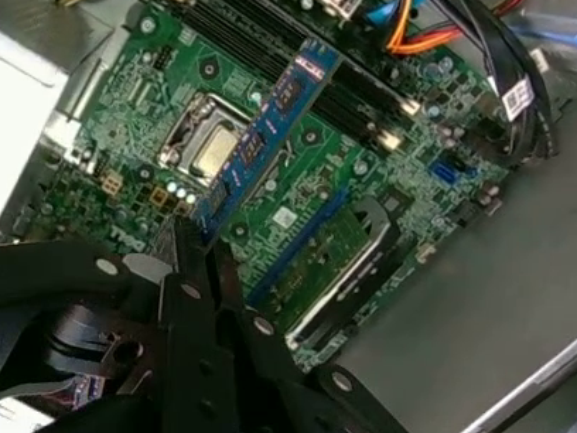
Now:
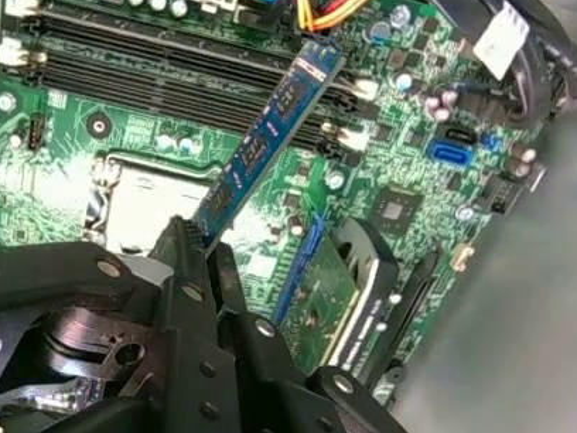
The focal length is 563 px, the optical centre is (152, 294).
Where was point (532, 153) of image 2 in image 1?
[496, 190]
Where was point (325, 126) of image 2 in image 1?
[370, 125]
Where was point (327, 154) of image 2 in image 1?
[367, 146]
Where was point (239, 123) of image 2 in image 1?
[312, 103]
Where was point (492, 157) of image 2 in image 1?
[468, 186]
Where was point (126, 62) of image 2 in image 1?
[249, 29]
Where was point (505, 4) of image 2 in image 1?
[526, 77]
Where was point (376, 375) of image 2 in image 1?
[336, 328]
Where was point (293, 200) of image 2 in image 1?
[326, 173]
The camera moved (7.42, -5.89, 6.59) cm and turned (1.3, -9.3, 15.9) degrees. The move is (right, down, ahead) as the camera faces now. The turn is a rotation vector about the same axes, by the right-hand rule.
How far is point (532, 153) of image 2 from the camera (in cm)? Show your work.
Match in image 1: (496, 190)
Lens distortion: too large to triangulate
Estimated depth ≈ 24.1 cm
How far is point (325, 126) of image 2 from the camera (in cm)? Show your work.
Match in image 1: (370, 125)
Lens distortion: small
With the camera's turn undone = (370, 125) rotated by (-1.3, 9.3, -15.9) degrees = (421, 57)
Shift in x = 421 − 325 = 96 px
Pixels from centre = 421 − 152 = 269 px
Depth = (focal length × move right − pixels from centre × move ahead) ÷ shift = (563 × 7.42 − 269 × 6.59) ÷ 96 = (4177.46 − 1772.71) ÷ 96 = 2404.75 ÷ 96 = 25.0 cm
